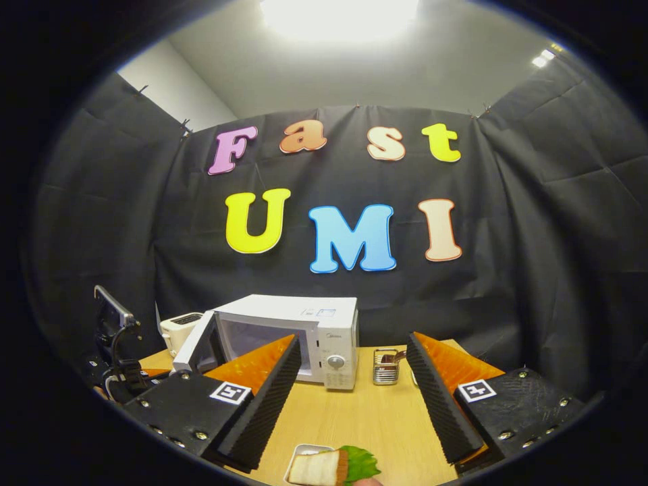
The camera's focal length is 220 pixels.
How far would I have to move to get from the spot at x=291, y=256 to the microwave located at x=318, y=331 in a straight line? (in centimetres)
around 47.8 cm
Q: distance between the spot at x=358, y=406 and the spot at x=260, y=95? (in centimetres)
around 285.9 cm
Between the spot at x=512, y=350 and the microwave located at x=318, y=331, which is nearer the lens?
the microwave located at x=318, y=331
Checking: how far is the spot at x=354, y=320 from the spot at x=238, y=133? (in centimetres)
around 121.2 cm
depth of the spot at x=260, y=95
(in centimetres)
around 182.1 cm
Between the spot at x=358, y=406 and the spot at x=354, y=320, which is nearer the lens?
the spot at x=358, y=406
What is the true 3D distance from the spot at x=512, y=350 to the spot at x=303, y=405? (in centimetres)
around 91.6 cm
What's the camera depth reading for the spot at x=291, y=256? (in centimetres)
around 89.5 cm
